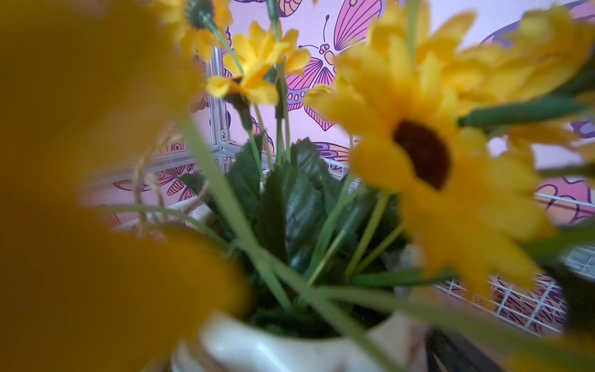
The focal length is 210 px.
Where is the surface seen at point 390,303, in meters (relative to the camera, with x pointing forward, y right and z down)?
(0.078, 0.037, 0.042)

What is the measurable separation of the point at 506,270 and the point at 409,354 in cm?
4.6

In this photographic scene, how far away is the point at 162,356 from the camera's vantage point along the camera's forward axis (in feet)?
0.236

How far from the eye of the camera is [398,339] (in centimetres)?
7.8

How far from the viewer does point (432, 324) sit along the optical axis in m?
0.072

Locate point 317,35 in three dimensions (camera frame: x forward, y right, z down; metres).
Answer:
(0.373, 0.046, -0.245)

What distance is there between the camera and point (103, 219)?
0.061 m

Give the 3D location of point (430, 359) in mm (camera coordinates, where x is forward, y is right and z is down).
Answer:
(78, 52, 62)

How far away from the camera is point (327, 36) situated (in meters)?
0.364

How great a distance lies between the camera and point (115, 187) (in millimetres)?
441

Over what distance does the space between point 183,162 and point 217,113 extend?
0.152 meters

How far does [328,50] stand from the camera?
36.9 cm

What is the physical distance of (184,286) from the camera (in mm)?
70

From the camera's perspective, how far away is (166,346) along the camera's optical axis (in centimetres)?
6.6
